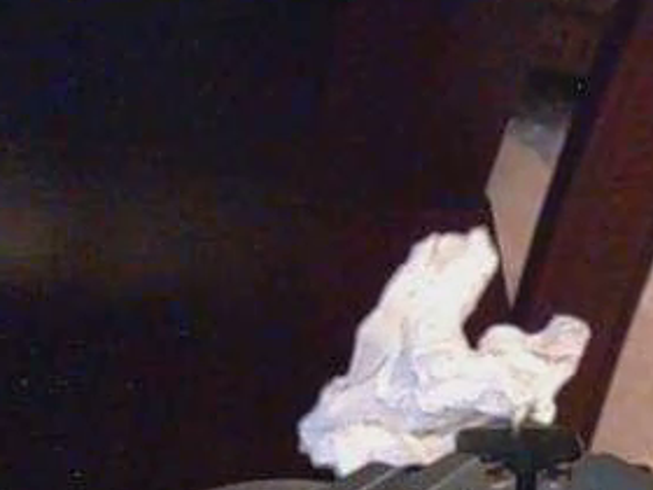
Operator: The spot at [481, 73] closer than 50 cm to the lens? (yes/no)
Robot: No.
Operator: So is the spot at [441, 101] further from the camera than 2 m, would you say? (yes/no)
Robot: No.
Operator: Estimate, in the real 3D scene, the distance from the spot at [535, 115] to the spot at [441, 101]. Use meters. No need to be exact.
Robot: 0.45 m.
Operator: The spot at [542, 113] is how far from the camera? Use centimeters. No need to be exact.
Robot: 127 cm.
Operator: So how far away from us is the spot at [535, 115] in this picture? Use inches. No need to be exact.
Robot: 50 in.
